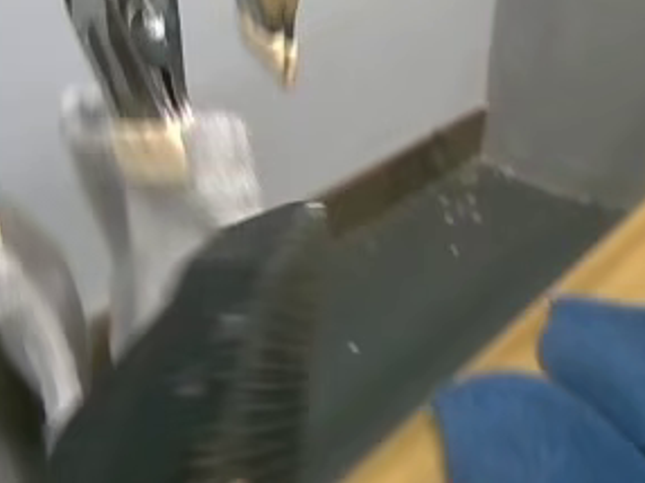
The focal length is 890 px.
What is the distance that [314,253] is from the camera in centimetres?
9.2

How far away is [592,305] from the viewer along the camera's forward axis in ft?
1.20

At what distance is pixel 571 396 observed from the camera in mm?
333

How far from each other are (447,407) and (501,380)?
24 millimetres

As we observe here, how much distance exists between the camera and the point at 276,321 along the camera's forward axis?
0.254 ft

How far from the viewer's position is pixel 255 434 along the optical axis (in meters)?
0.07

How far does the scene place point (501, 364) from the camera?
1.163ft

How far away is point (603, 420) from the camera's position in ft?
1.06

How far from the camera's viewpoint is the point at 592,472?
30.9 cm

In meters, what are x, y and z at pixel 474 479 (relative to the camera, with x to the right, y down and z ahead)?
(0.053, 0.083, 0.314)

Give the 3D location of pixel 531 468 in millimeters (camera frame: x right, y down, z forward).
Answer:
(73, 79, 314)

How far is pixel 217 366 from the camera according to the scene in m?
0.07

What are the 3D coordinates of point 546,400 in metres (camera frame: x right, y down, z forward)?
(0.084, 0.060, 0.332)

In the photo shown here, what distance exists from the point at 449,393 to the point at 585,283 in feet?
0.28
